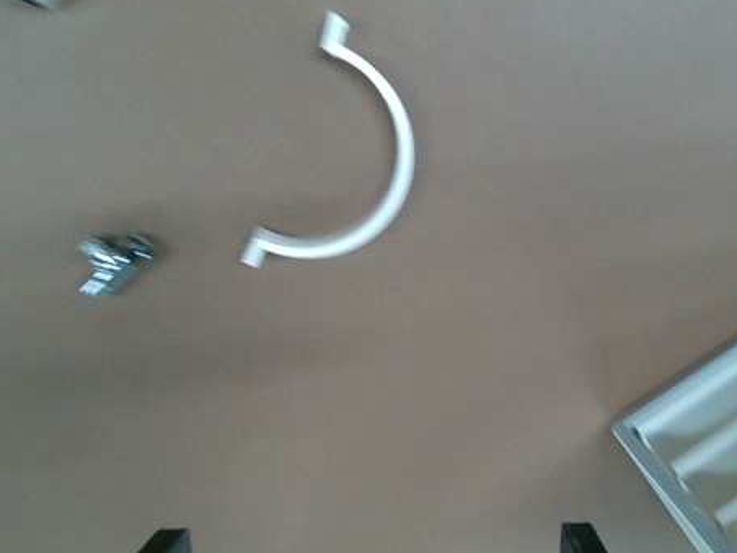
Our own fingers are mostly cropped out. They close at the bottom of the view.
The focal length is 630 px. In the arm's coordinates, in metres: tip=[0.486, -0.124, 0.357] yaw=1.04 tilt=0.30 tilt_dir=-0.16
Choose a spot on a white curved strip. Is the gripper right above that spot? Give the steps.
White curved strip: at (263, 242)
Where the gripper would land: (354, 218)
Error right in the image ≈ -0.072 m
Error up in the image ≈ -0.013 m
Image right, in the arm's axes = (cos(yaw), sin(yaw)) = (cos(1.04), sin(1.04)) = (0.506, 0.862)
Image up, in the arm's axes = (-sin(yaw), cos(yaw)) = (-0.862, 0.506)
Move = error right * image right + error up * image up = -0.072 * (0.506, 0.862) + (-0.013) * (-0.862, 0.506) = (-0.025, -0.069) m
Target = tip + move = (0.486, -0.124) + (-0.025, -0.069) = (0.461, -0.193) m
Distance to move = sqrt((-0.025)^2 + (-0.069)^2) = 0.073 m
Lined up (within 0.02 m)? 0.073 >= 0.02, so no
